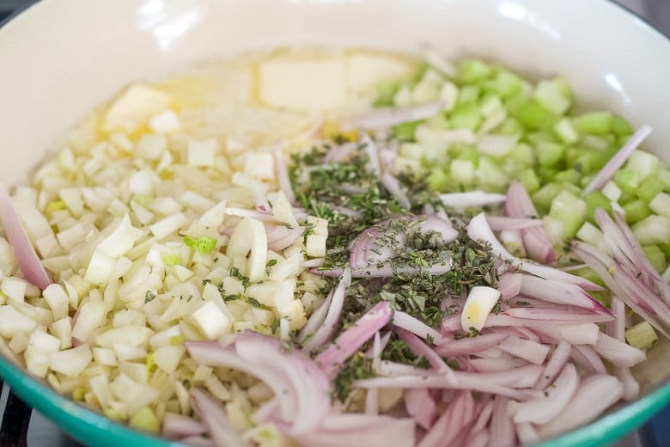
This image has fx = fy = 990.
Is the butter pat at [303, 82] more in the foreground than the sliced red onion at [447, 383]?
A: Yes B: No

B: No

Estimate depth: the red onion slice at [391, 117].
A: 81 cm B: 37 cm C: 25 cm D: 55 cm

B: 37 cm

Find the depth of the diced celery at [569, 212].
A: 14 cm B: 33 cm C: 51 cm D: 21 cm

B: 33 cm

